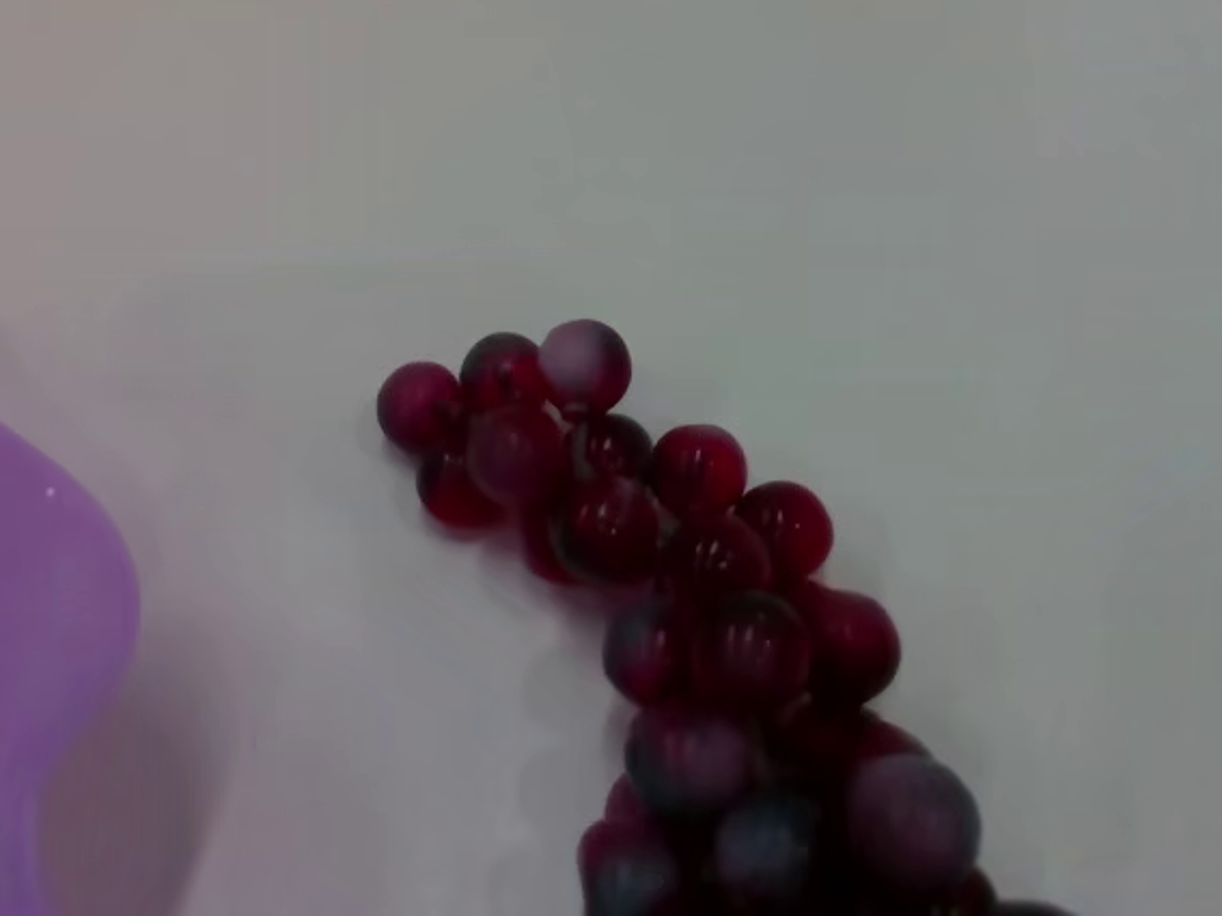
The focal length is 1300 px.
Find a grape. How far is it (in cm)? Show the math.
Position in the image: (587, 367)
Edge pixels: (571, 321), (601, 411)
Size in the image = √((601 - 571)² + (411 - 321)²) = 95 px
True size ≈ 2.0 cm
Depth = focal length · true size / size in the image = 1300 · 2.0 / 95 = 27.4 cm
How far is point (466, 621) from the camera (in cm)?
27.4
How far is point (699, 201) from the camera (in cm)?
33.4
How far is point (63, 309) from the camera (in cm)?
30.8
